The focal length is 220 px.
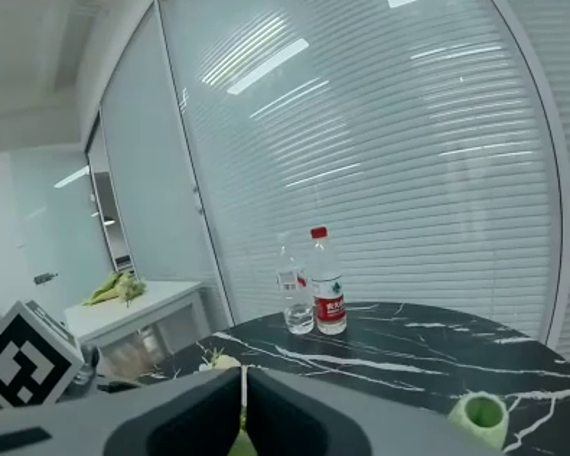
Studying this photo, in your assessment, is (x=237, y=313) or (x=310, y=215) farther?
(x=237, y=313)

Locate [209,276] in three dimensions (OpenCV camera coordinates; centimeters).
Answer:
(-36.6, 23.5, 100.1)

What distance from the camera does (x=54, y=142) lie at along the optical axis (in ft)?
5.705

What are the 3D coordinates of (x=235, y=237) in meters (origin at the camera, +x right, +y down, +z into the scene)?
(-0.198, 0.036, 0.868)

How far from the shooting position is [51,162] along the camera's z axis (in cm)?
169.5

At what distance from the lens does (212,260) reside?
949mm

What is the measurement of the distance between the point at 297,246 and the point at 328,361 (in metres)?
0.411

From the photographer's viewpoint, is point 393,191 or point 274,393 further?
point 393,191

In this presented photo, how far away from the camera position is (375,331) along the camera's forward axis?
0.436 m

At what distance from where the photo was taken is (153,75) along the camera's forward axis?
3.172 feet

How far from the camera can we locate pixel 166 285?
1.141m

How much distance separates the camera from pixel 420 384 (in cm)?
26.2

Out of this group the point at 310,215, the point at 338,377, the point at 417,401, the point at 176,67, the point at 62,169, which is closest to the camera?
the point at 417,401

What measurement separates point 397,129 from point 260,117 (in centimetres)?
42.5

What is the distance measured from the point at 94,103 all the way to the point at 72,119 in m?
1.034

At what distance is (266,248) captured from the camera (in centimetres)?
79.7

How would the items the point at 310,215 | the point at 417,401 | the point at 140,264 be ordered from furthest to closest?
the point at 140,264, the point at 310,215, the point at 417,401

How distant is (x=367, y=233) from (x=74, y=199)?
2.999 metres

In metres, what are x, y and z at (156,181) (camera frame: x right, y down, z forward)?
(-0.723, -0.292, 1.111)

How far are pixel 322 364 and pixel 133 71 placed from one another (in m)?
1.804

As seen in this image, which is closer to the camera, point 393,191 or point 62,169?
point 393,191

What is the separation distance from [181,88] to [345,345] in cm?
118.3

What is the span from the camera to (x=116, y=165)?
4.625ft
